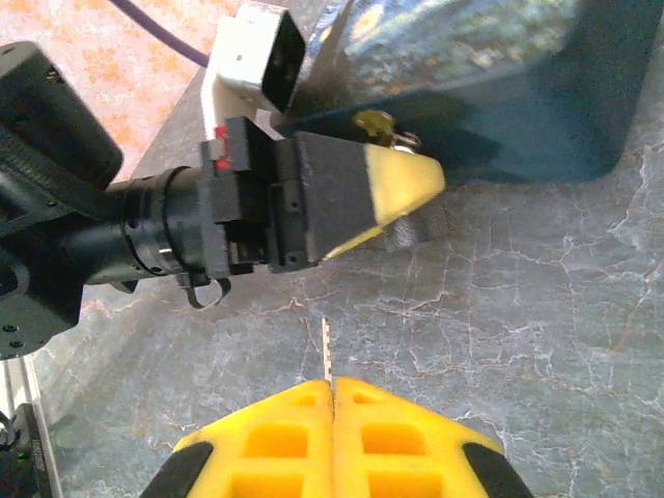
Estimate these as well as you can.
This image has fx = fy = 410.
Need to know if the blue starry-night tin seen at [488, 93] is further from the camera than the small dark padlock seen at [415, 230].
no
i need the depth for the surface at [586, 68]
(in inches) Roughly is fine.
Approximately 5 inches.
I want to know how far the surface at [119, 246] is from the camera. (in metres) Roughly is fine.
Roughly 0.21 metres.
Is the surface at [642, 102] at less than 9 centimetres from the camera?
no
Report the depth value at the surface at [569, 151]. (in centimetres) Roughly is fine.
Close to 16 centimetres.
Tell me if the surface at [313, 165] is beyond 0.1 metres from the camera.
yes
